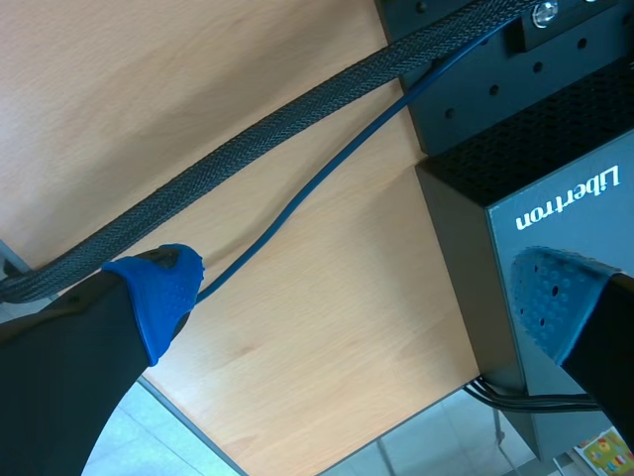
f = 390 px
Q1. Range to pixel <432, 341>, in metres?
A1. Approximately 0.327 metres.

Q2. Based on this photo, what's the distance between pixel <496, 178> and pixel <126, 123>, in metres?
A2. Approximately 0.191 metres.

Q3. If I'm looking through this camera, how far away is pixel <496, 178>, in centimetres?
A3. Approximately 19.9 centimetres.

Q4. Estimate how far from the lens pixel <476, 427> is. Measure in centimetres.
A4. Approximately 171.2 centimetres.

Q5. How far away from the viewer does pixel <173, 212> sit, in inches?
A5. Approximately 8.0 inches.

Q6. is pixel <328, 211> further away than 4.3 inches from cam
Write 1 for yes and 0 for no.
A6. 1

